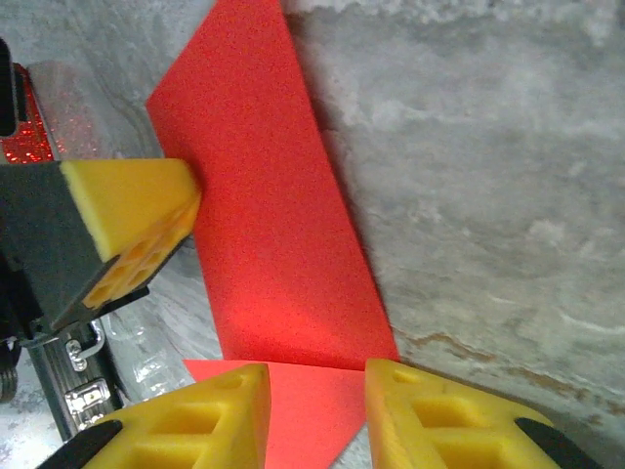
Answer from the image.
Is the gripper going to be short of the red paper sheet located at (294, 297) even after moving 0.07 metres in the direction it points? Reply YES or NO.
NO.
